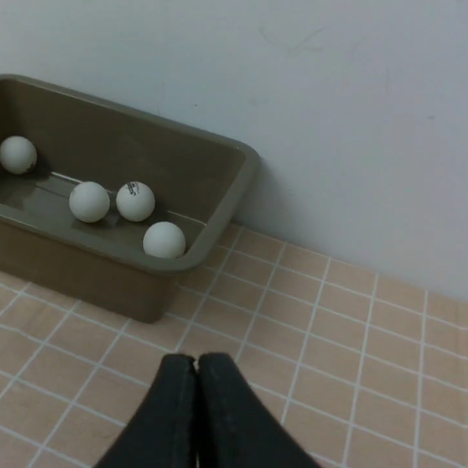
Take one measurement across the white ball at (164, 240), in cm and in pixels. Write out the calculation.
True size ≈ 3.9 cm
Endpoints: (143, 240), (184, 240)
Size in the image = 184 − 143 = 41 px
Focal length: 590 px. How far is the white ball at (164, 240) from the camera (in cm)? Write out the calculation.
Distance from the camera = focal length × true size ÷ size in the image = 590 × 3.9 ÷ 41 = 56.1 cm
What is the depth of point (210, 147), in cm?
58.4
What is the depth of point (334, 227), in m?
0.600
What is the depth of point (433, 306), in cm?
57.2
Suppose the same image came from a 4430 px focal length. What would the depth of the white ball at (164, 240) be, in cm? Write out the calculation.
Distance from the camera = focal length × true size ÷ size in the image = 4430 × 3.9 ÷ 41 = 421.4 cm
